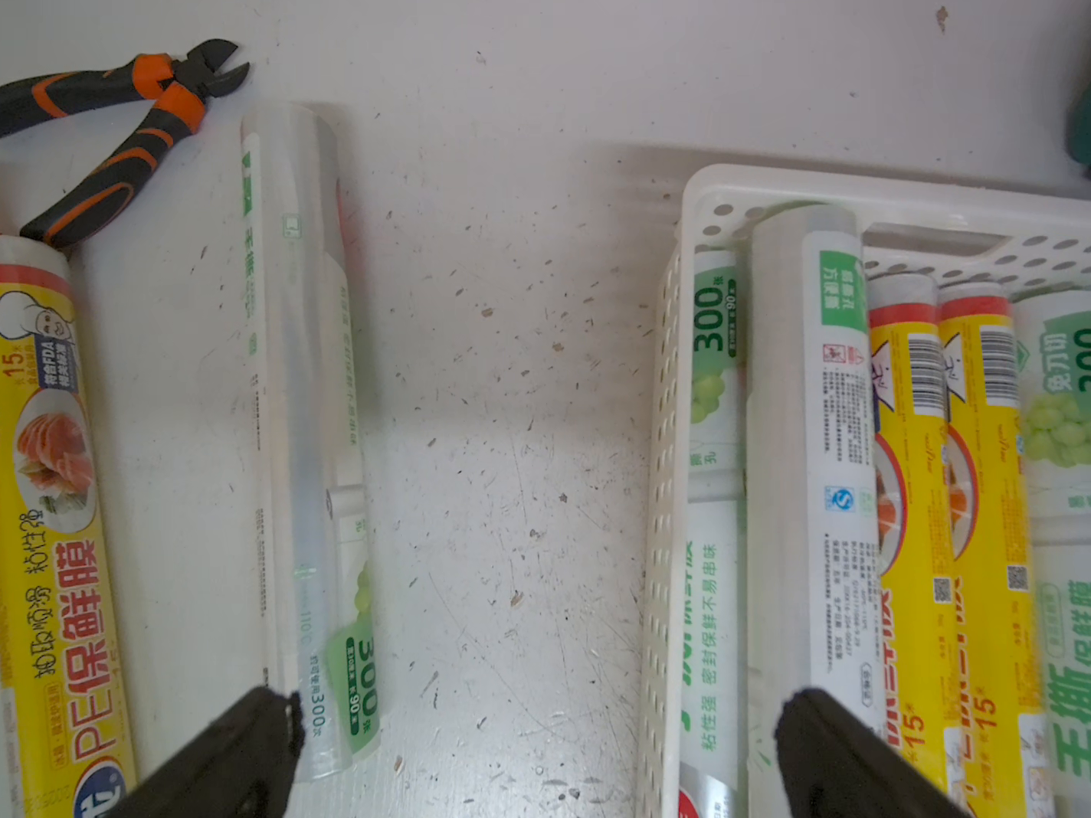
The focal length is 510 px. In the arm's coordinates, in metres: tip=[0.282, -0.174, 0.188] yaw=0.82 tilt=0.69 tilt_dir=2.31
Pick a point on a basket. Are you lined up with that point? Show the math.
Basket: at (1069, 242)
Spot straight below the gripper: (516, 603)
Offset right in the image ~ 0.252 m
Offset up in the image ~ 0.157 m
Image right, in the arm's axes = (cos(yaw), sin(yaw)) = (cos(0.82), sin(0.82)) = (0.682, 0.731)
Image up, in the arm's axes = (-sin(yaw), cos(yaw)) = (-0.731, 0.682)
Move = offset right * image right + offset up * image up = 0.252 * (0.682, 0.731) + 0.157 * (-0.731, 0.682) = (0.057, 0.291) m
New position = tip + move = (0.282, -0.174) + (0.057, 0.291) = (0.339, 0.117) m
Distance to move = sqrt(0.057**2 + 0.291**2) = 0.297 m
Lined up (within 0.02 m)? 0.297 >= 0.02, so no
